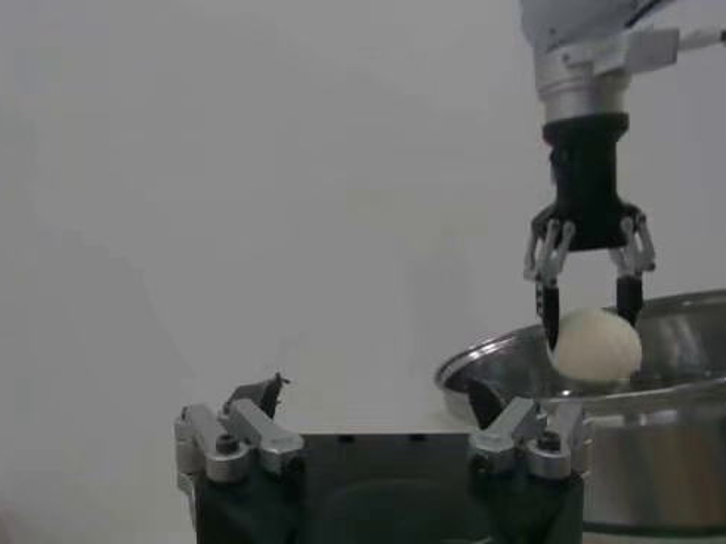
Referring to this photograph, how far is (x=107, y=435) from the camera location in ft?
2.086

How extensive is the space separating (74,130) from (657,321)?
2.353 feet

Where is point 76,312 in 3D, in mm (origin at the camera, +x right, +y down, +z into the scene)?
(-381, 54, 631)

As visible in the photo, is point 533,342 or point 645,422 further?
point 533,342

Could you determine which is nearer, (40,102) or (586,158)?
(586,158)

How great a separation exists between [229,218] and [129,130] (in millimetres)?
176

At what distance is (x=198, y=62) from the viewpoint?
646mm

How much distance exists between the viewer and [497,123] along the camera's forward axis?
2.247ft

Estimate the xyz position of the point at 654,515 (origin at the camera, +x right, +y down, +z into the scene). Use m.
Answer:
(0.151, 0.126, 0.254)

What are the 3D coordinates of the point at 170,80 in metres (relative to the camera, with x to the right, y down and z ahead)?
(-0.258, -0.256, 0.642)

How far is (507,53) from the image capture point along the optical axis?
0.687 m

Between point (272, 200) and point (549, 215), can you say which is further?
point (272, 200)

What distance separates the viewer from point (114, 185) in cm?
63.5

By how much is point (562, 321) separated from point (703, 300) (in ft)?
0.449

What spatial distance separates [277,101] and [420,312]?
0.348 m

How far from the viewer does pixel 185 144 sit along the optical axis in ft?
2.115

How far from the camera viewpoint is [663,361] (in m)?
0.452

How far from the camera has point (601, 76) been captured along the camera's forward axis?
362 millimetres

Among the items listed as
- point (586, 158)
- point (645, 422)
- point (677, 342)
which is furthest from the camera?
point (677, 342)

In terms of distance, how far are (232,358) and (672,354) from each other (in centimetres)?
50.3

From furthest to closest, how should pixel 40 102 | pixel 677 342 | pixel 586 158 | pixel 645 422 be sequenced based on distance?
1. pixel 40 102
2. pixel 677 342
3. pixel 586 158
4. pixel 645 422

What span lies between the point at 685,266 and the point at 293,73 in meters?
0.617

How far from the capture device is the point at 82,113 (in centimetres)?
63.0
